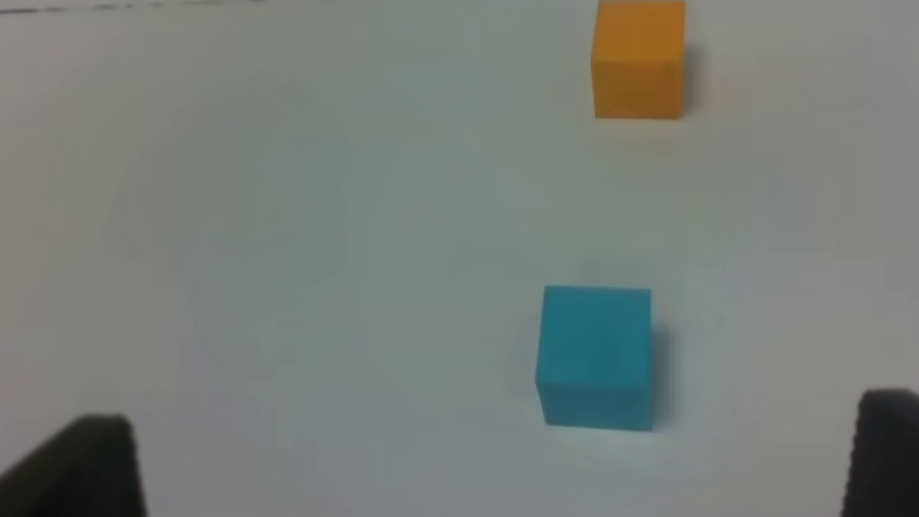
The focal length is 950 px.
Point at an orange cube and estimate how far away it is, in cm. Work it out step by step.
Location: (640, 56)
Edges: (592, 59), (683, 59)
Size in pixels = 683 − 592 = 91 px
Real size ≈ 4.0 cm
Depth = focal length × real size ÷ size in pixels = 950 × 4.0 ÷ 91 = 41.8 cm
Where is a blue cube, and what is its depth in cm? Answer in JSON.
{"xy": [596, 356], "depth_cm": 35.3}
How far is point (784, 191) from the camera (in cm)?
42.6
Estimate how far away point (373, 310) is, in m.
0.428
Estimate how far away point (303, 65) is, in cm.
53.6
